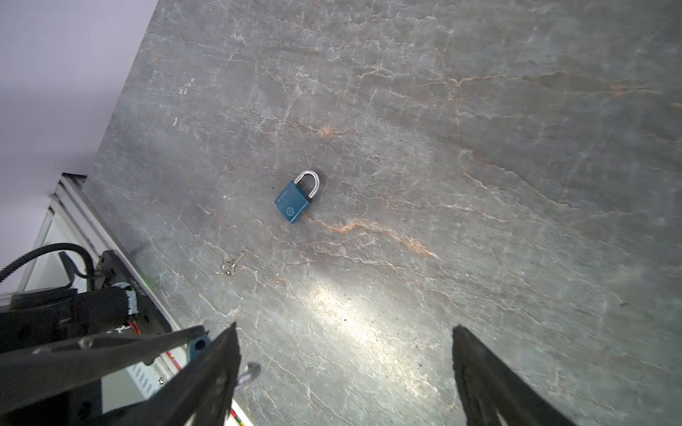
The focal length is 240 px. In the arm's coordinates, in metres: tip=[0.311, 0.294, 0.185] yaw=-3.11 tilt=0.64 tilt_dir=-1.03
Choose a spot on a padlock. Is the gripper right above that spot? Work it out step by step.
Padlock: at (292, 201)
Going straight down, the gripper lands at: (397, 269)
Gap right in the image ≈ -0.122 m
Gap up in the image ≈ 0.071 m
Image right, in the arm's axes = (cos(yaw), sin(yaw)) = (cos(-3.11), sin(-3.11)) = (-1.000, -0.032)
Image up, in the arm's axes = (-sin(yaw), cos(yaw)) = (0.032, -1.000)
Move = gap right × image right + gap up × image up = -0.122 × (-1.000, -0.032) + 0.071 × (0.032, -1.000) = (0.124, -0.067) m
Target = tip + move = (0.311, 0.294) + (0.124, -0.067) = (0.435, 0.227) m
Distance to move = √(0.124² + (-0.067)²) = 0.141 m
Lined up (within 0.02 m)? 0.141 ≥ 0.02, so no
